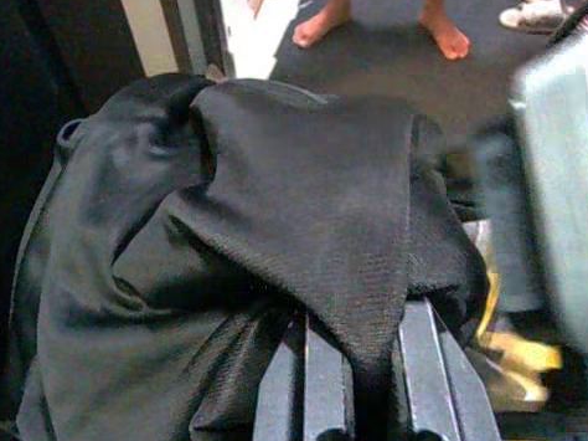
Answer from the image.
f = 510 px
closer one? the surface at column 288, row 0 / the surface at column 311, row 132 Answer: the surface at column 311, row 132
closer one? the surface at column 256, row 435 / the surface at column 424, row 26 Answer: the surface at column 256, row 435
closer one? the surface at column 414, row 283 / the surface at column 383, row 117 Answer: the surface at column 414, row 283
